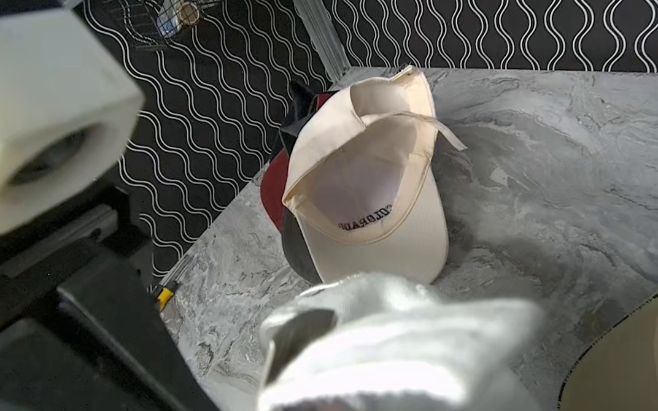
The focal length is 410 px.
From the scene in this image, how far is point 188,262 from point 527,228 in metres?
0.563

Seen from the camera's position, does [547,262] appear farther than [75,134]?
Yes

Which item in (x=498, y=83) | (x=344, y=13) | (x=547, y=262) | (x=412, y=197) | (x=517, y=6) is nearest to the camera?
(x=547, y=262)

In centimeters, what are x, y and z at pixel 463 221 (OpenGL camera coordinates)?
(17.9, -2.0, -53.2)

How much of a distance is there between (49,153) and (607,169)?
0.564m

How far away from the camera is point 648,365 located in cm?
31.4

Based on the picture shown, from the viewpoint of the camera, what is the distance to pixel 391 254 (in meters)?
0.501

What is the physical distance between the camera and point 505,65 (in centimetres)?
71.9

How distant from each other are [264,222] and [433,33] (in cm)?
45.9

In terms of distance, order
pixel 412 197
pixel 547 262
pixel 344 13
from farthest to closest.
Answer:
1. pixel 344 13
2. pixel 412 197
3. pixel 547 262

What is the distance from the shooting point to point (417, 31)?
805 mm

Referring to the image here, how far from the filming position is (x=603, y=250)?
1.384ft

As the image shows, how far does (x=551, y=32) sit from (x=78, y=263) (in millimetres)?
707

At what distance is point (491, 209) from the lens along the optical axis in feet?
1.713

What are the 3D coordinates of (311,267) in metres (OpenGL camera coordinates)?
(-0.020, -0.074, -0.528)

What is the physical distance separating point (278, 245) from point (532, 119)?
16.95 inches

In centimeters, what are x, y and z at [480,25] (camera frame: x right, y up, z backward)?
(26.6, 29.1, -69.9)

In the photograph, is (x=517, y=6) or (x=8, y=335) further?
(x=517, y=6)

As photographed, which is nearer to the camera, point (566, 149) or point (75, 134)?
point (75, 134)

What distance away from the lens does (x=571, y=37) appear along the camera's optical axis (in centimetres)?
60.8

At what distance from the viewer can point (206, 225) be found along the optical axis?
87.0cm

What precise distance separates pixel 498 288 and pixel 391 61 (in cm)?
60.5

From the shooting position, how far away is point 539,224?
477 millimetres
